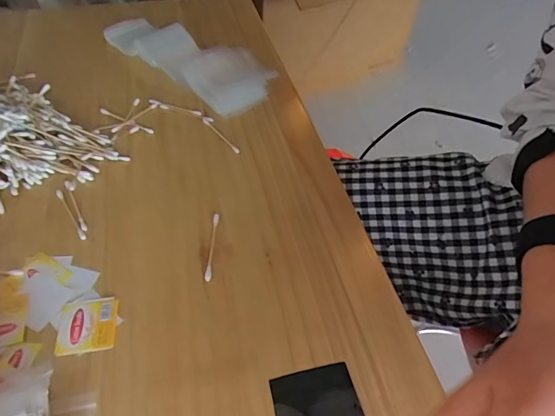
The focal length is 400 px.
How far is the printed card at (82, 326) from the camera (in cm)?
31.3
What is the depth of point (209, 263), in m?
0.360
